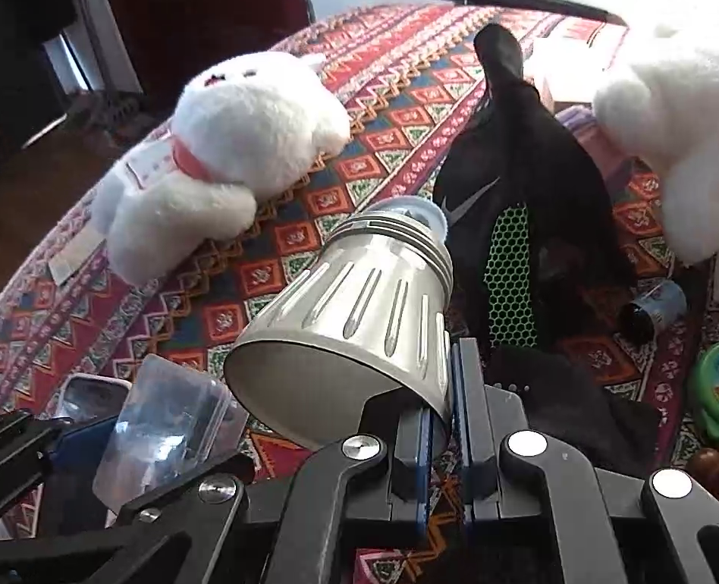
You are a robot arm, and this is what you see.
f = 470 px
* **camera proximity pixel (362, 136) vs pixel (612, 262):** pixel (612, 262)
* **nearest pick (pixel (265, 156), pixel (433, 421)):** pixel (433, 421)
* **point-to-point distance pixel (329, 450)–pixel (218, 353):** 9 inches
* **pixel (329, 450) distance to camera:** 3 inches
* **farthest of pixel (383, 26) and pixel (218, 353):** pixel (383, 26)
